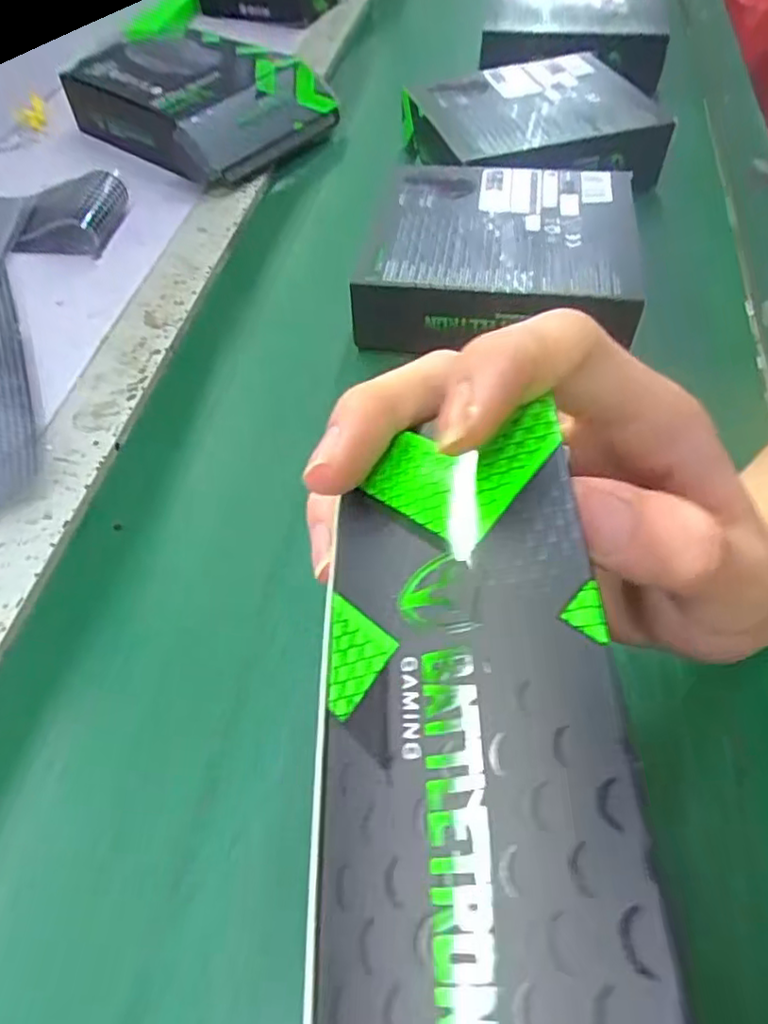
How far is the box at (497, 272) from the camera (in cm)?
46.8
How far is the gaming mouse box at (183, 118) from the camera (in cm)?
63.2
